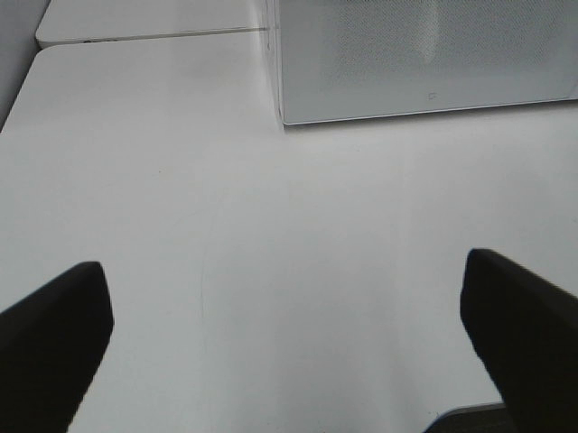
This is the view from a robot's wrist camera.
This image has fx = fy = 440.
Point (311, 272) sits 418 mm from the camera.
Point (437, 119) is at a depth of 556 mm.
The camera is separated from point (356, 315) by 389 mm.
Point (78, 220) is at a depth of 472 mm.
